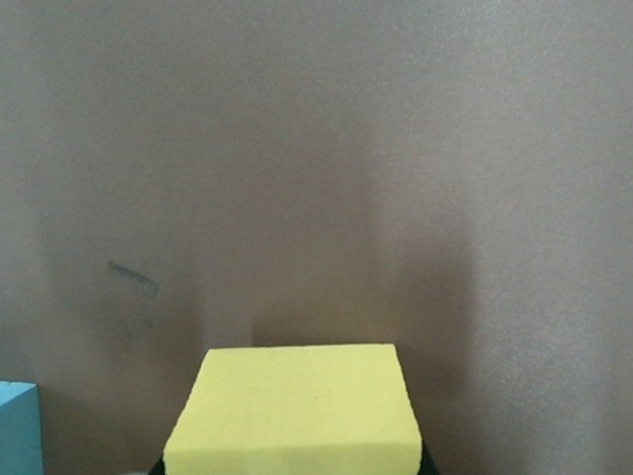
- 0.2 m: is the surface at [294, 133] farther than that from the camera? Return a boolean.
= False
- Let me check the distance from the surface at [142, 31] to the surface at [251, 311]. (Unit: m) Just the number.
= 0.100
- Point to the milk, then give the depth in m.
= No milk in view.
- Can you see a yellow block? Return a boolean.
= True
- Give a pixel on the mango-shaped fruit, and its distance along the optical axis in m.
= Can't see any mango-shaped fruit.
